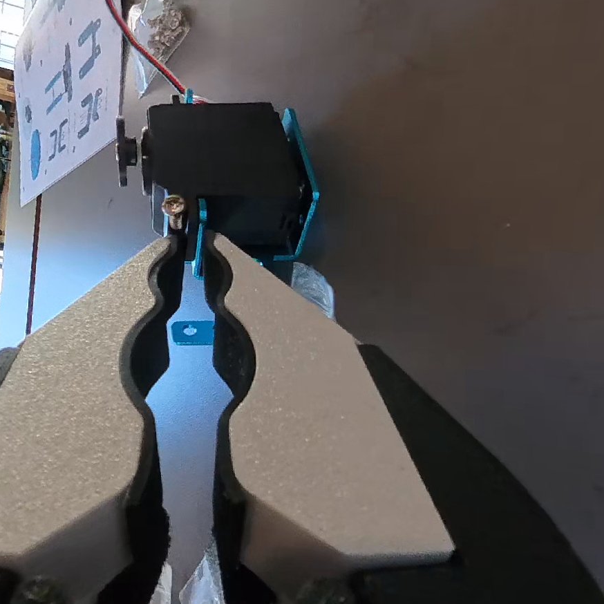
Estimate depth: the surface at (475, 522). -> Roughly 0.073 meters.
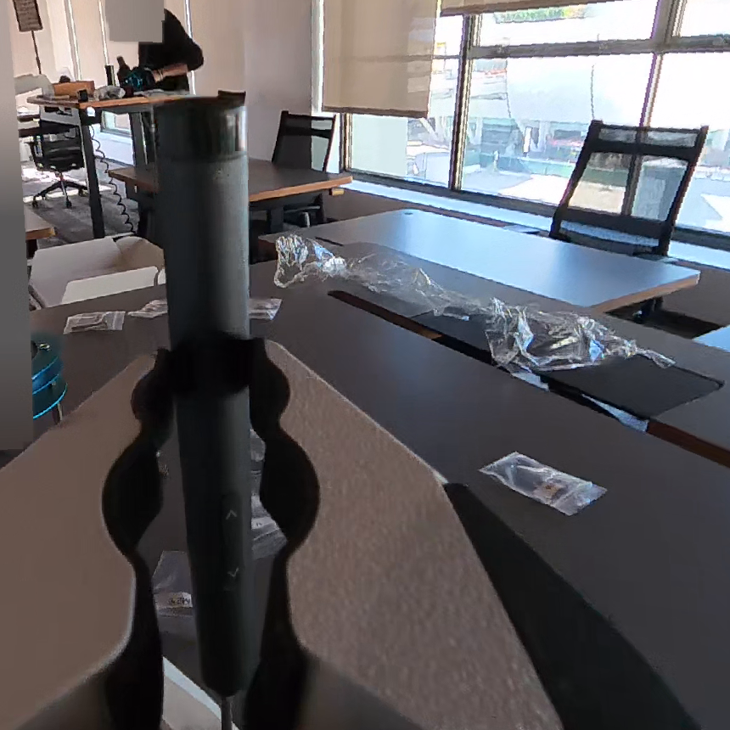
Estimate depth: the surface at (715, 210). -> Roughly 3.742 meters.
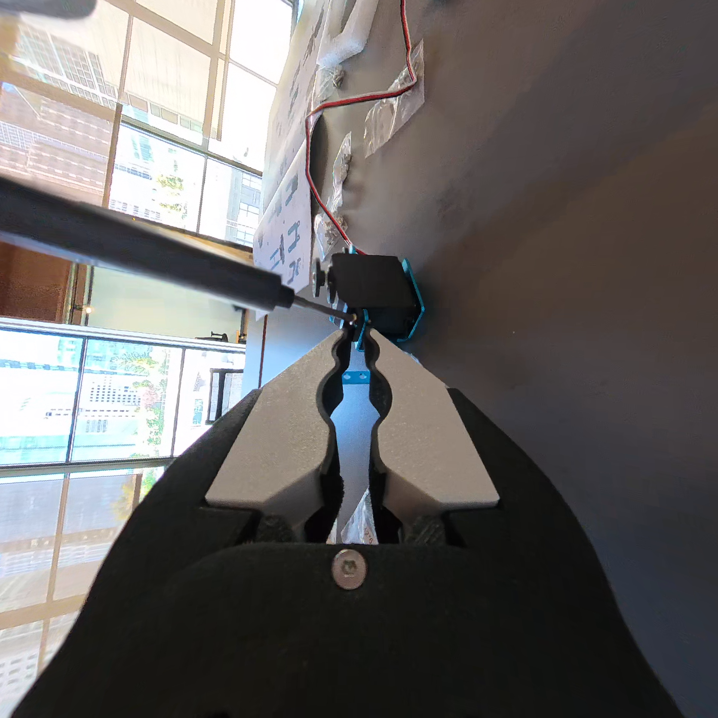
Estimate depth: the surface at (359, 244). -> Roughly 0.243 meters.
